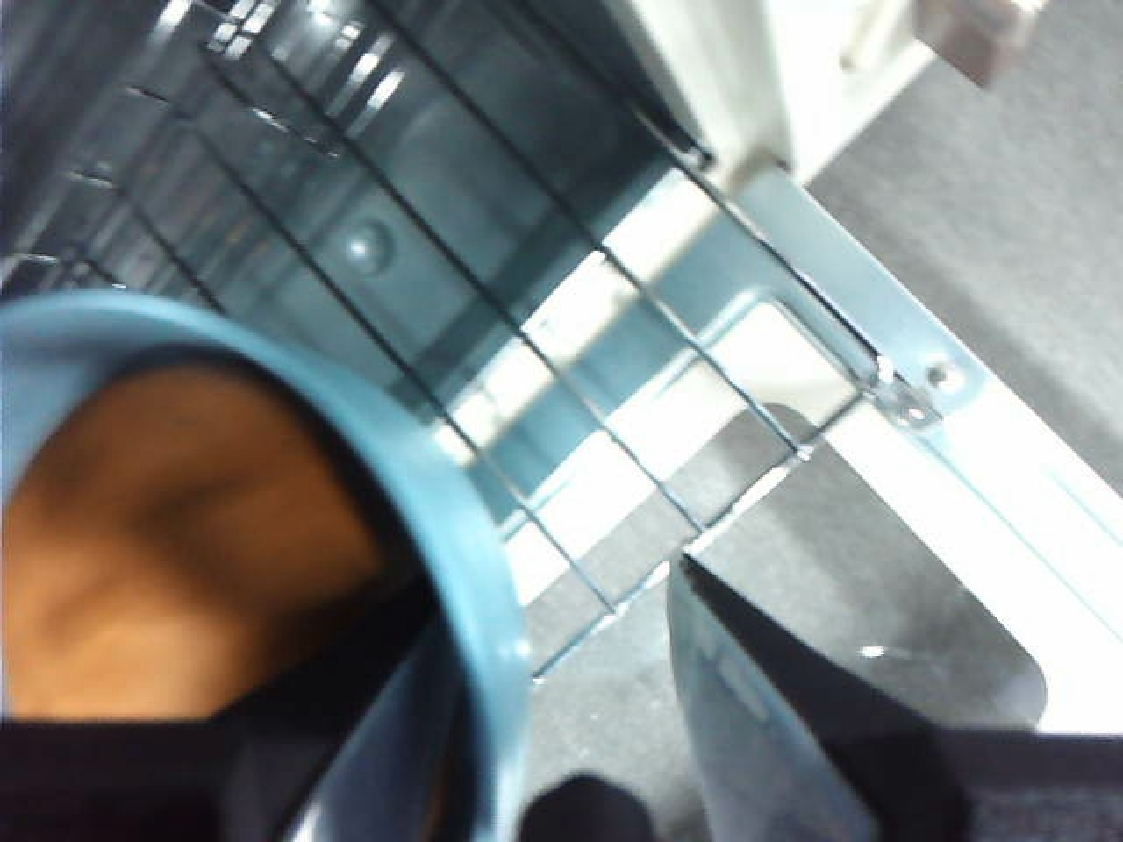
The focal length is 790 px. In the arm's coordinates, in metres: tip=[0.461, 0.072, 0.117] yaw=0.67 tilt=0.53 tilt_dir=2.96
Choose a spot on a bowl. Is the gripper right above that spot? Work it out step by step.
Bowl: pixel (448, 528)
Spot straight below the gripper: (574, 571)
Gap right in the image ≈ -0.003 m
Gap up in the image ≈ 0.010 m
Image right, in the arm's axes = (cos(yaw), sin(yaw)) = (cos(0.67), sin(0.67)) = (0.784, 0.621)
Image up, in the arm's axes = (-sin(yaw), cos(yaw)) = (-0.621, 0.784)
Move = gap right × image right + gap up × image up = -0.003 × (0.784, 0.621) + 0.010 × (-0.621, 0.784) = (-0.009, 0.006) m
Target = tip + move = (0.461, 0.072) + (-0.009, 0.006) = (0.452, 0.078) m
Distance to move = √((-0.009)² + 0.006²) = 0.011 m
Lined up (within 0.02 m)? 0.011 < 0.02, so yes
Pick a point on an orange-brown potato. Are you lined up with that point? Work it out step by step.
Orange-brown potato: pixel (178, 546)
Spot straight below the gripper: (574, 571)
Gap right in the image ≈ -0.046 m
Gap up in the image ≈ 0.006 m
Image right, in the arm's axes = (cos(yaw), sin(yaw)) = (cos(0.67), sin(0.67)) = (0.784, 0.621)
Image up, in the arm's axes = (-sin(yaw), cos(yaw)) = (-0.621, 0.784)
Move = gap right × image right + gap up × image up = -0.046 × (0.784, 0.621) + 0.006 × (-0.621, 0.784) = (-0.040, -0.024) m
Target = tip + move = (0.461, 0.072) + (-0.040, -0.024) = (0.421, 0.048) m
Distance to move = √((-0.040)² + (-0.024)²) = 0.047 m
Lined up (within 0.02 m)? 0.047 ≥ 0.02, so no
